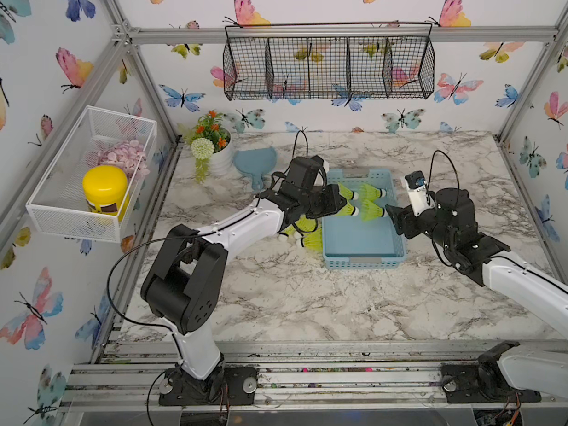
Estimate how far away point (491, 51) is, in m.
1.025
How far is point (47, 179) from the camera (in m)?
0.627
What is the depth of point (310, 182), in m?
0.741
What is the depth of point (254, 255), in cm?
95.4
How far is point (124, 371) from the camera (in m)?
0.783
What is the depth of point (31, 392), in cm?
67.9
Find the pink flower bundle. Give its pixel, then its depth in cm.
(131, 155), 70.5 cm
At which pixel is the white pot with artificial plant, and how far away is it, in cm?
(209, 142), 101.4 cm
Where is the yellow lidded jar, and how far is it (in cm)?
(104, 187), 64.1 cm
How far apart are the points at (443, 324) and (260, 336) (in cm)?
43.9
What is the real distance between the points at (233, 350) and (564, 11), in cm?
119.9
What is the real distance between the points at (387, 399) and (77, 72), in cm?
102.0
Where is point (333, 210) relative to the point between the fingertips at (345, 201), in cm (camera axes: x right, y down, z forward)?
-3.6, 1.1, -10.3
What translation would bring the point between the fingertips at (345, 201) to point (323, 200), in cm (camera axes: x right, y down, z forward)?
-5.7, -1.2, -10.0
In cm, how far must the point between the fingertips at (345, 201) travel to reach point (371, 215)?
13.0
